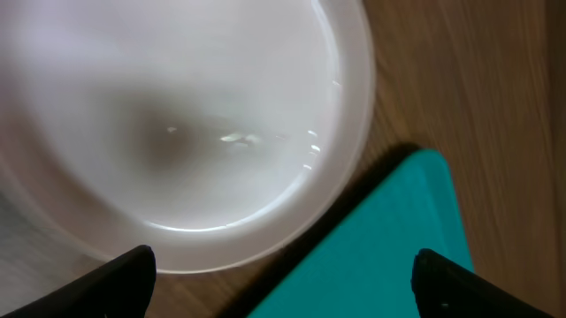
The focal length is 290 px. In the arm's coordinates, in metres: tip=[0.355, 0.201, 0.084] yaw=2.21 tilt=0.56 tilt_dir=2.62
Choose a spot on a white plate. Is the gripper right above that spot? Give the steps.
White plate: pixel (186, 124)
Where the gripper would land: (206, 183)
Error right in the image ≈ -0.010 m
Error up in the image ≈ 0.036 m
Image right, in the arm's axes = (cos(yaw), sin(yaw)) = (cos(2.21), sin(2.21)) = (-0.597, 0.803)
Image up, in the arm's axes = (-sin(yaw), cos(yaw)) = (-0.803, -0.597)
Move = error right × image right + error up × image up = -0.010 × (-0.597, 0.803) + 0.036 × (-0.803, -0.597) = (-0.023, -0.030) m
Goal = tip + move = (0.355, 0.201) + (-0.023, -0.030) = (0.332, 0.171) m
Distance to move = √((-0.023)² + (-0.030)²) = 0.038 m
Lined up (within 0.02 m)? 0.038 ≥ 0.02, so no
